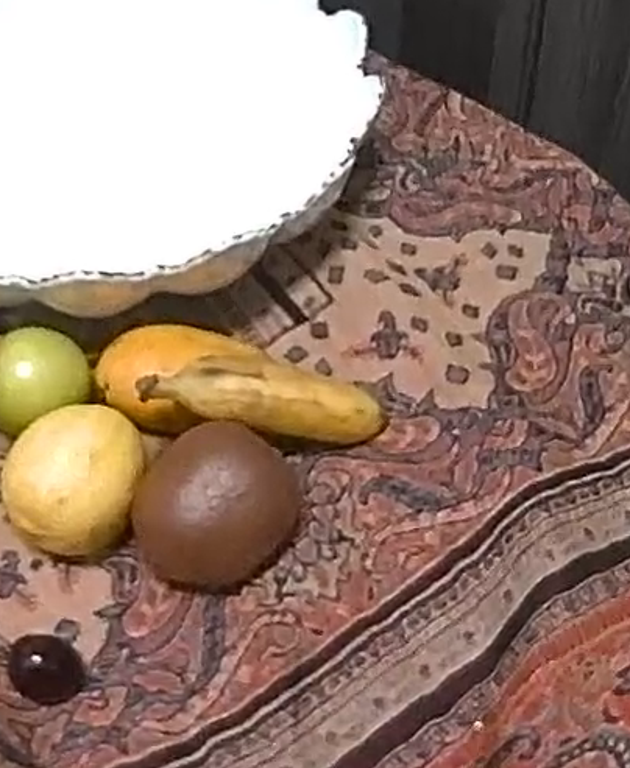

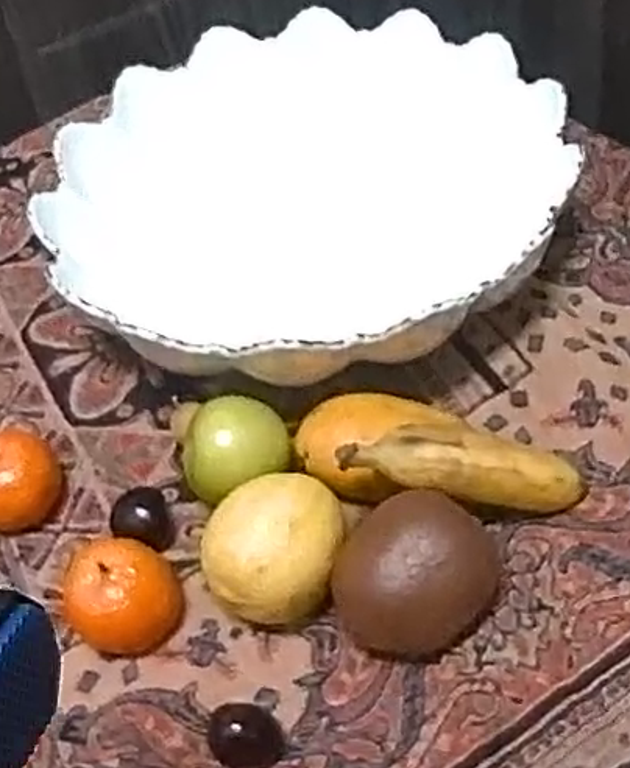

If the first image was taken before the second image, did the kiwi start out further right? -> No.
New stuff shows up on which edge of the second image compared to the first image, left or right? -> Left.
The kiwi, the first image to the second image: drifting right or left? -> Right.
